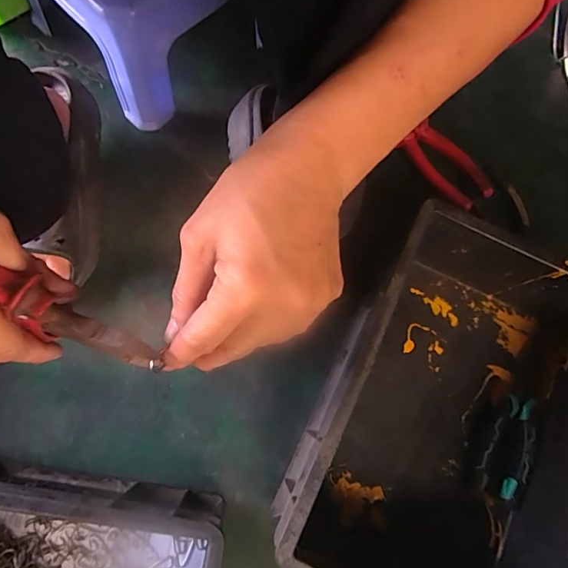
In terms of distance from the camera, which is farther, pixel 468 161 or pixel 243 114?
pixel 468 161

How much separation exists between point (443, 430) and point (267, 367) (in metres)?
0.202

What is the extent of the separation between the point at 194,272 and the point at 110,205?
0.355m

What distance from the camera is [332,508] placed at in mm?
443

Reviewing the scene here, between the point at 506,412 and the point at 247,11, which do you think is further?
the point at 247,11

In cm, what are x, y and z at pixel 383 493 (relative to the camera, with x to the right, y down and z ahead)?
(10.2, 21.6, 45.8)

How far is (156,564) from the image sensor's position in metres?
0.433

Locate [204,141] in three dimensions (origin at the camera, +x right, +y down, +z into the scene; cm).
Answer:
(-10.0, -18.0, 54.0)

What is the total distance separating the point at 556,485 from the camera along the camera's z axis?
0.439 meters

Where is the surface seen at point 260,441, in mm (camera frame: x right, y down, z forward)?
(-25, 167, 465)

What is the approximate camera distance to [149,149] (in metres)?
0.529

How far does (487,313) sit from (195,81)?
0.455 m

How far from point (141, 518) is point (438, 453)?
309mm

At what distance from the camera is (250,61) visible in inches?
22.09

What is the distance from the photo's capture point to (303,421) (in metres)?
0.472

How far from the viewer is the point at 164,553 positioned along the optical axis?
1.427ft

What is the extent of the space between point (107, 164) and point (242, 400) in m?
0.325

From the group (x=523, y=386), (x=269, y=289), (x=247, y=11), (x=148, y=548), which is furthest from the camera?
(x=247, y=11)

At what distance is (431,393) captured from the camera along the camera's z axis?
0.488 meters

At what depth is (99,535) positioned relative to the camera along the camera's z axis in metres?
0.430

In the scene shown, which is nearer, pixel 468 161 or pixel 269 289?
pixel 269 289

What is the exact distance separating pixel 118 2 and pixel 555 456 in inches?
24.16

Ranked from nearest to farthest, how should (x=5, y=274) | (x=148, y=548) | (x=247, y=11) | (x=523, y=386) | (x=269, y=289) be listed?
1. (x=269, y=289)
2. (x=5, y=274)
3. (x=148, y=548)
4. (x=523, y=386)
5. (x=247, y=11)
